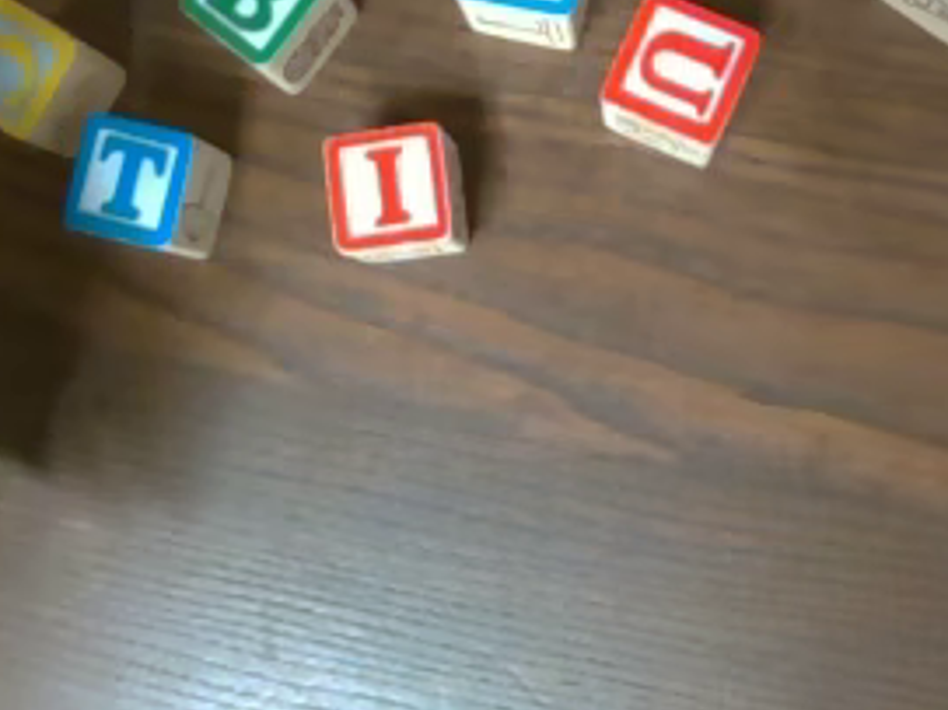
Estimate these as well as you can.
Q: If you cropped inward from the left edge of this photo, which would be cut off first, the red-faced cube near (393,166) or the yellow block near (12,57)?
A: the yellow block
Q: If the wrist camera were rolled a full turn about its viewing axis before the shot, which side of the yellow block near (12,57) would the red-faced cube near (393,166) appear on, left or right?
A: right
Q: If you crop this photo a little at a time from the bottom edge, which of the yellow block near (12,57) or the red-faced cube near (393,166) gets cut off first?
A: the red-faced cube
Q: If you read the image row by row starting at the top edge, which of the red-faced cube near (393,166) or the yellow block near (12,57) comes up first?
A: the yellow block
